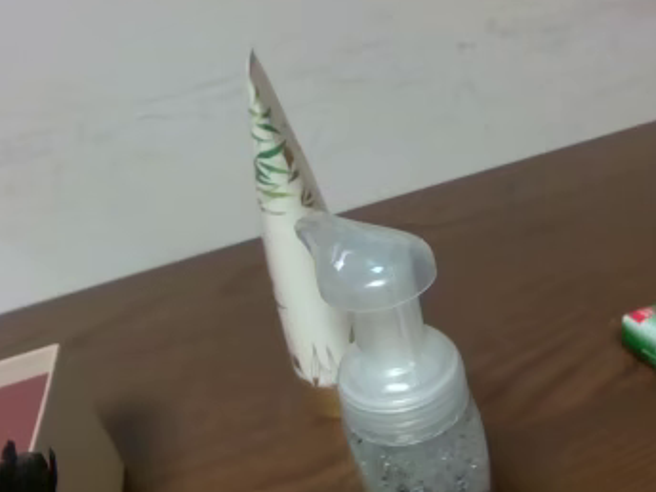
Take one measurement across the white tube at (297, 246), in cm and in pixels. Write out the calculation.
Physical size ≈ 17.0 cm
Edges: (265, 74), (323, 384)
Size in pixels = sqrt((323 - 265)^2 + (384 - 74)^2) = 315 px
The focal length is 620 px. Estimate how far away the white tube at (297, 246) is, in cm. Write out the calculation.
Distance from the camera = focal length * physical size / size in pixels = 620 * 17.0 / 315 = 33.5 cm
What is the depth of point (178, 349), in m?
0.477
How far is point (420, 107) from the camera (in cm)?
61.4
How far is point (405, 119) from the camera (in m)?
0.616
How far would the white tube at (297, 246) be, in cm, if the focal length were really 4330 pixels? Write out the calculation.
Distance from the camera = focal length * physical size / size in pixels = 4330 * 17.0 / 315 = 233.7 cm
